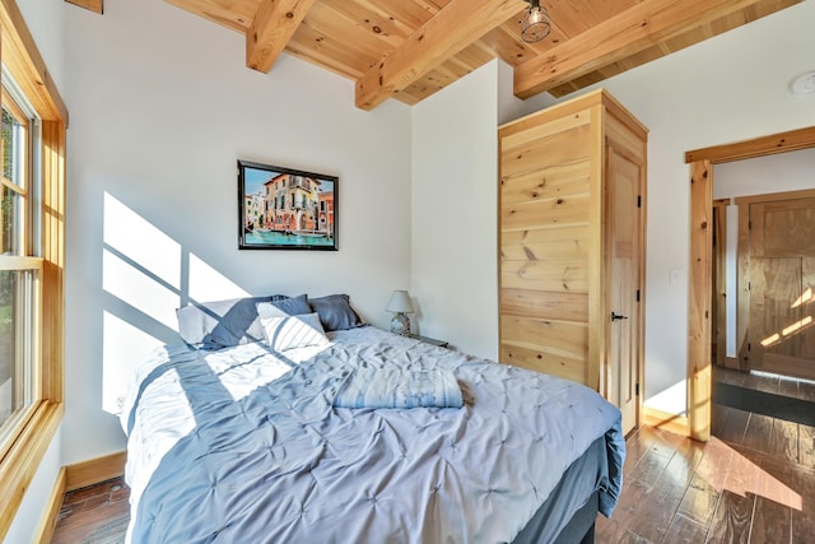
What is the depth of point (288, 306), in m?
2.400
